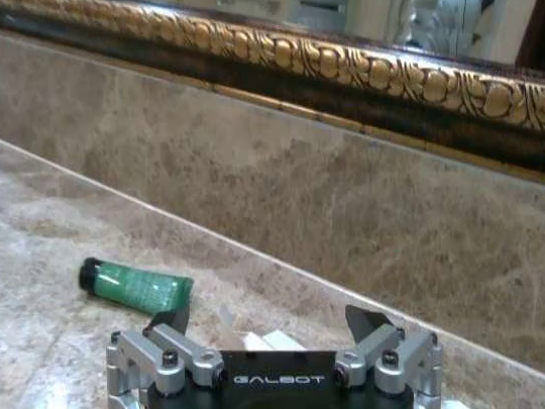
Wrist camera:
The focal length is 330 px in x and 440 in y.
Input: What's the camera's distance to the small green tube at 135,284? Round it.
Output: The distance from the camera to the small green tube at 135,284 is 12 inches.
